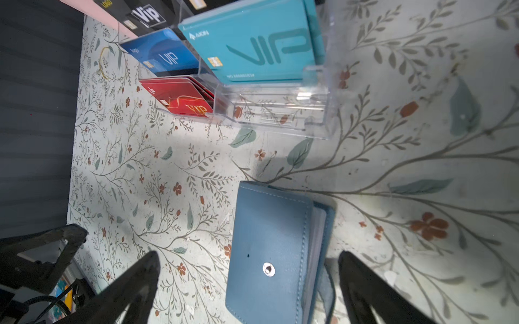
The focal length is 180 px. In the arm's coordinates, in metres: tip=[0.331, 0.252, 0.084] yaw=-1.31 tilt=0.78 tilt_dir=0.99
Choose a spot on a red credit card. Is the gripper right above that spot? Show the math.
Red credit card: pixel (177, 93)
Where the gripper would land: (276, 240)
Offset right in the picture ≈ -0.104 m
Offset up in the picture ≈ 0.120 m
Picture right, in the arm's axes = (cos(yaw), sin(yaw)) = (cos(-1.31), sin(-1.31)) = (0.258, -0.966)
Picture up, in the arm's axes = (-sin(yaw), cos(yaw)) = (0.966, 0.258)
Move = offset right * picture right + offset up * picture up = -0.104 * (0.258, -0.966) + 0.120 * (0.966, 0.258) = (0.089, 0.131) m
Target = tip + move = (0.331, 0.252) + (0.089, 0.131) = (0.420, 0.383) m
Length of the move = sqrt(0.089^2 + 0.131^2) = 0.158 m
Lined up (within 0.02 m)? 0.158 >= 0.02, so no
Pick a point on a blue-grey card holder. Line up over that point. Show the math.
Blue-grey card holder: pixel (271, 234)
Where the gripper would land: (276, 240)
Offset right in the picture ≈ -0.004 m
Offset up in the picture ≈ 0.003 m
Picture right, in the arm's axes = (cos(yaw), sin(yaw)) = (cos(-1.31), sin(-1.31)) = (0.258, -0.966)
Picture up, in the arm's axes = (-sin(yaw), cos(yaw)) = (0.966, 0.258)
Move = offset right * picture right + offset up * picture up = -0.004 * (0.258, -0.966) + 0.003 * (0.966, 0.258) = (0.002, 0.005) m
Target = tip + move = (0.331, 0.252) + (0.002, 0.005) = (0.333, 0.257) m
Length of the move = sqrt(0.002^2 + 0.005^2) = 0.005 m
Lined up already (within 0.02 m)? 0.005 < 0.02, so yes
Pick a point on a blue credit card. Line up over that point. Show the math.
Blue credit card: pixel (159, 50)
Where the gripper would land: (276, 240)
Offset right in the picture ≈ -0.095 m
Offset up in the picture ≈ 0.147 m
Picture right, in the arm's axes = (cos(yaw), sin(yaw)) = (cos(-1.31), sin(-1.31)) = (0.258, -0.966)
Picture up, in the arm's axes = (-sin(yaw), cos(yaw)) = (0.966, 0.258)
Move = offset right * picture right + offset up * picture up = -0.095 * (0.258, -0.966) + 0.147 * (0.966, 0.258) = (0.117, 0.130) m
Target = tip + move = (0.331, 0.252) + (0.117, 0.130) = (0.448, 0.382) m
Length of the move = sqrt(0.117^2 + 0.130^2) = 0.175 m
Lined up already (within 0.02 m)? 0.175 >= 0.02, so no
